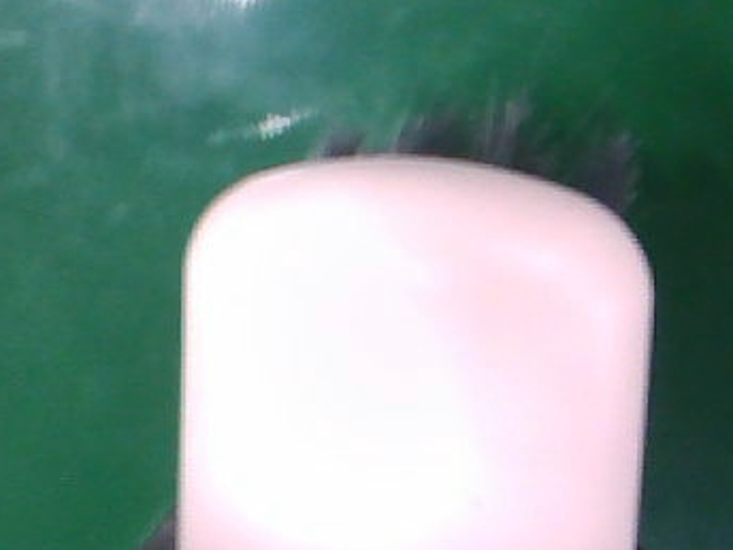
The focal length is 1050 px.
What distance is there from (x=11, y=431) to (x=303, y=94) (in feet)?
0.256

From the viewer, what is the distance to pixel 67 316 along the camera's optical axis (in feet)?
0.564

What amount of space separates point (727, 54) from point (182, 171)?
0.263 feet

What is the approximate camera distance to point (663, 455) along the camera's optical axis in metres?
0.166

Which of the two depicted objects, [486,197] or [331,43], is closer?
[486,197]

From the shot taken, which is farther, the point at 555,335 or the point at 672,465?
the point at 672,465

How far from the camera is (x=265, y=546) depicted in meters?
0.087

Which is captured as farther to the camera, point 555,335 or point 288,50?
point 288,50

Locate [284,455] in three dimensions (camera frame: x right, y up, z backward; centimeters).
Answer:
(-0.7, -1.5, -8.5)

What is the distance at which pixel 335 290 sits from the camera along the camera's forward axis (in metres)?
0.086

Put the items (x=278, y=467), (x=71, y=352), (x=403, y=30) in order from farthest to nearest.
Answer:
(x=71, y=352)
(x=403, y=30)
(x=278, y=467)

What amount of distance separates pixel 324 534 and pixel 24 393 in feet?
0.354

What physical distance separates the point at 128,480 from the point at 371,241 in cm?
10.8

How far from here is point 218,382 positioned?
0.092 m

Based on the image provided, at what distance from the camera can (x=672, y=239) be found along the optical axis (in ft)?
0.506

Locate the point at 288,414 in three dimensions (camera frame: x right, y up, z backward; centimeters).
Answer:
(-0.6, -1.1, -8.5)

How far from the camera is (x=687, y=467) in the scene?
6.51 inches

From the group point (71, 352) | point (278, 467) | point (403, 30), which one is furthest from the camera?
point (71, 352)

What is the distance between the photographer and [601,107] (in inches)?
5.88

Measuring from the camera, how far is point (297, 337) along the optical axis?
0.283 feet

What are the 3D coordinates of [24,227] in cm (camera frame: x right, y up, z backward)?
(-5.4, 0.7, -16.8)

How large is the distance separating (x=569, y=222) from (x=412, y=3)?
66 mm
